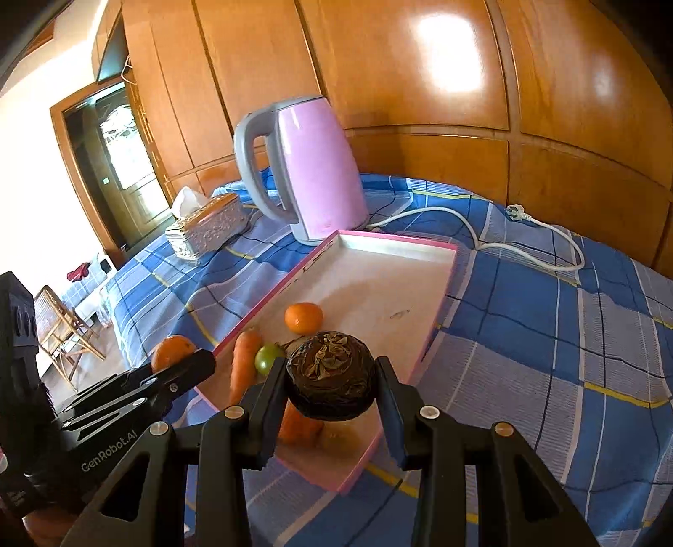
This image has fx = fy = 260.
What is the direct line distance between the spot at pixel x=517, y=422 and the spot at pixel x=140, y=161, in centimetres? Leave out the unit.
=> 473.9
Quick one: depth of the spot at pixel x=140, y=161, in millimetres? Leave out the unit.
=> 2887
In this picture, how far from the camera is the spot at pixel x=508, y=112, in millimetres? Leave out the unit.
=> 276
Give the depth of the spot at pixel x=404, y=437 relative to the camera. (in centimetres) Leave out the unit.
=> 6.6
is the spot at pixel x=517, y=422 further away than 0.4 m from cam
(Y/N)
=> N
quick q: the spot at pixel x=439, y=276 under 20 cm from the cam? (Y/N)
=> N
